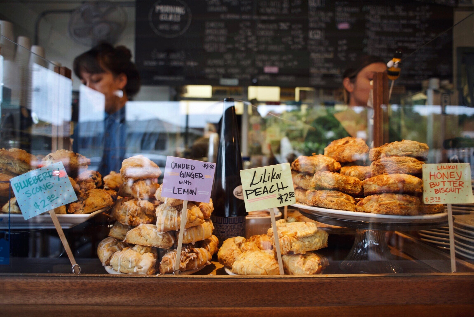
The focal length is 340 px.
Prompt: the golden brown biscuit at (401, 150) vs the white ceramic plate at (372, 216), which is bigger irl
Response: In real life, the white ceramic plate.

